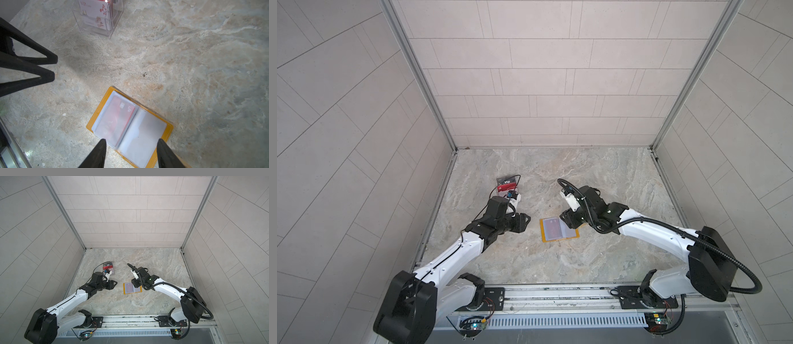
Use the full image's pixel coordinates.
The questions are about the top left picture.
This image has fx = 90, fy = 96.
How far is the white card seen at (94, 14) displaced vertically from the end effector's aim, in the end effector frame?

14.2 centimetres up

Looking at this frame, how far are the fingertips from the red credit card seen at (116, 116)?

Approx. 11.1 centimetres

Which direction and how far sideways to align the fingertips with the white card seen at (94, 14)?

8.7 centimetres to the left

